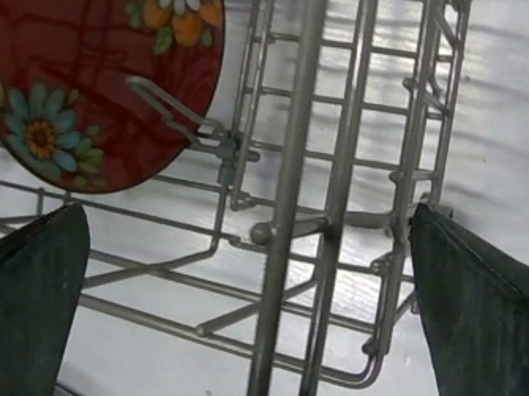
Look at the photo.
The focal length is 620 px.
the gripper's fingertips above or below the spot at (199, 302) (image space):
above
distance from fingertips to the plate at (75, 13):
6.8 inches
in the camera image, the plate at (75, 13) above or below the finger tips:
above
